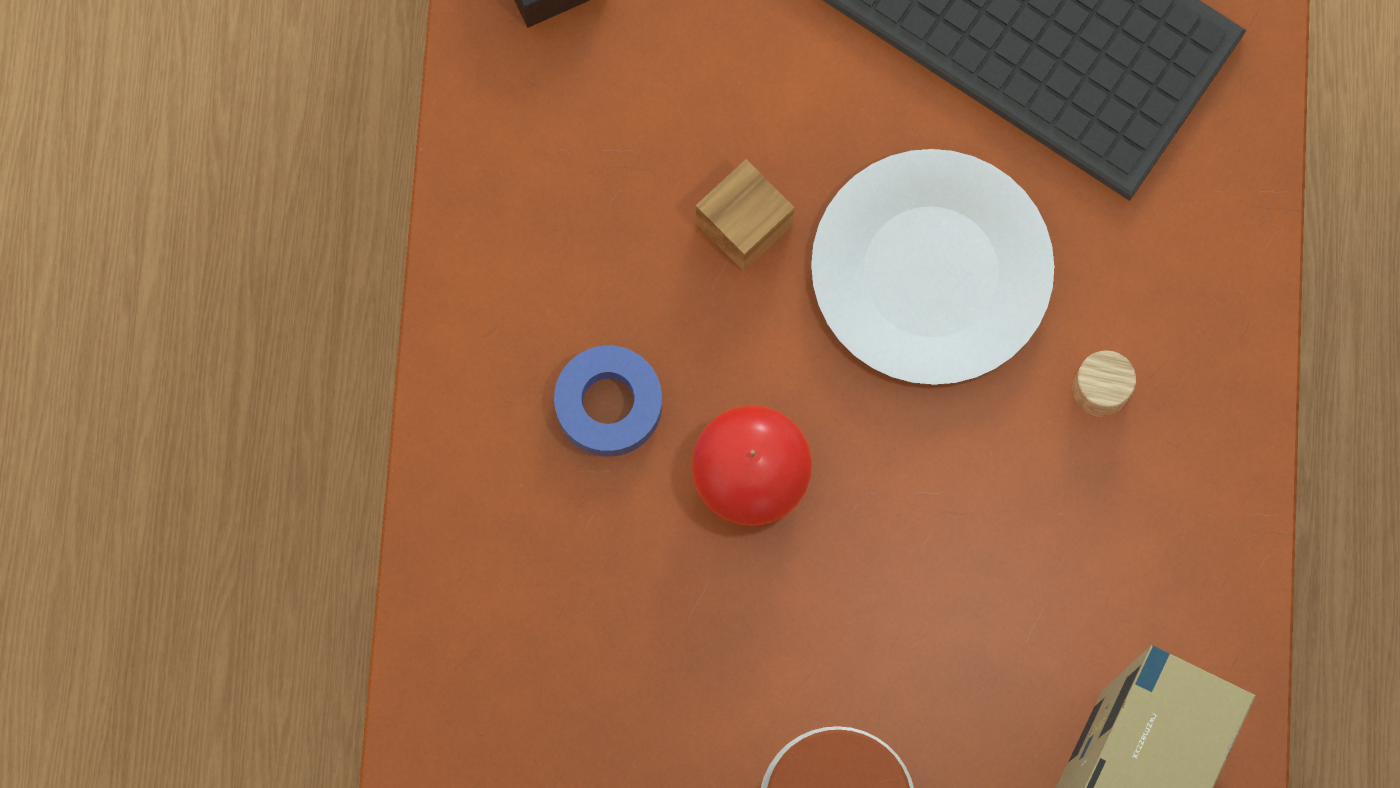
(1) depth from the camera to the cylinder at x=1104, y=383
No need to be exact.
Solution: 1.8 metres.
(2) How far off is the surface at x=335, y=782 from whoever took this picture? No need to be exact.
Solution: 2.5 metres.
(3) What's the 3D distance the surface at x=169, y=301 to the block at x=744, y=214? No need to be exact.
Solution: 0.9 metres.
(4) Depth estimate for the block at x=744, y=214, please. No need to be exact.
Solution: 1.9 metres.
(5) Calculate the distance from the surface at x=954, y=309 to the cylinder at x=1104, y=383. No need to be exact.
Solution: 0.1 metres.
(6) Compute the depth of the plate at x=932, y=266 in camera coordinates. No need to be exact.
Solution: 1.9 metres.
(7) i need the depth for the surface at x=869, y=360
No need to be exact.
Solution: 1.9 metres.
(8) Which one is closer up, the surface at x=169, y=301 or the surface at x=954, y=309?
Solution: The surface at x=954, y=309.
